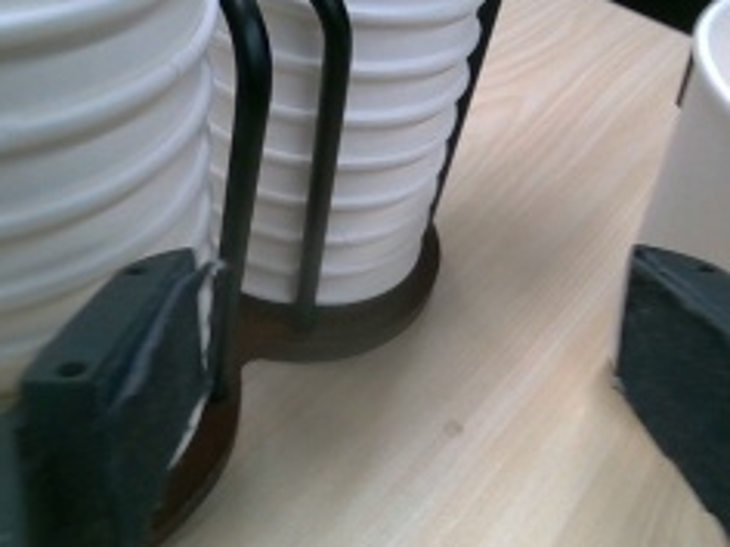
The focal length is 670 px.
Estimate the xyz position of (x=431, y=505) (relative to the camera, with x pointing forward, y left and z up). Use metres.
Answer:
(0.198, -0.019, -0.067)

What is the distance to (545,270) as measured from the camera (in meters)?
0.28

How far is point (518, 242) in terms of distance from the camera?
11.21 inches

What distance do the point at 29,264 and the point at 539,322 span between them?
19.5 centimetres

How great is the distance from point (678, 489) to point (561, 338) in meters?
0.06

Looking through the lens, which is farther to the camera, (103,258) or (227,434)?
(227,434)

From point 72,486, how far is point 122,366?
0.01m

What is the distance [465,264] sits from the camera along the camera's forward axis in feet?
0.89

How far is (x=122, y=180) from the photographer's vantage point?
0.10 meters

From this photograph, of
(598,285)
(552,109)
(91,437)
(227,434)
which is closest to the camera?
(91,437)

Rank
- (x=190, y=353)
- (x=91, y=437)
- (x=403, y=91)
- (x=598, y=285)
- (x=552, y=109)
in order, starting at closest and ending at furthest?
(x=91, y=437), (x=190, y=353), (x=403, y=91), (x=598, y=285), (x=552, y=109)

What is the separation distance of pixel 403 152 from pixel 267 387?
0.09 m

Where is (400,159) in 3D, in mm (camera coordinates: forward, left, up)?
(185, -10, 32)

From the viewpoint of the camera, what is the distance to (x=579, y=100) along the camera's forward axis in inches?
14.92

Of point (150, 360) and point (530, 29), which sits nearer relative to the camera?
point (150, 360)

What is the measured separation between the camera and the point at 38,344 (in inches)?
4.03

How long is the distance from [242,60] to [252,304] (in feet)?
0.35

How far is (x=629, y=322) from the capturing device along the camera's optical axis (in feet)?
0.34

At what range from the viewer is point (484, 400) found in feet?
0.74

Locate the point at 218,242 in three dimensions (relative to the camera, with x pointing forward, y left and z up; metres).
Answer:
(0.158, 0.035, 0.007)

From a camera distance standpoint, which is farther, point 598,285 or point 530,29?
point 530,29

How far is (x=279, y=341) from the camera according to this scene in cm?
21.6

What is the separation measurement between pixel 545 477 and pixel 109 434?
0.559 feet
